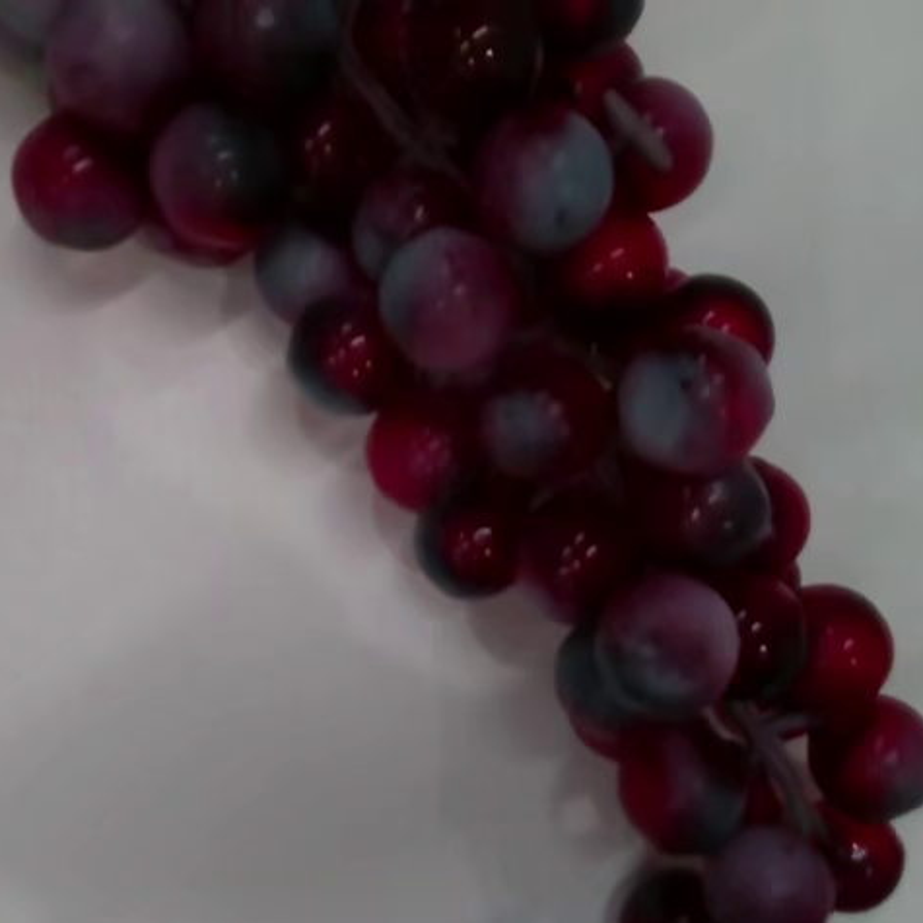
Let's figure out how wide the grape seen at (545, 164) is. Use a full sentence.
Measured across, the grape seen at (545, 164) comes to 1.8 centimetres.

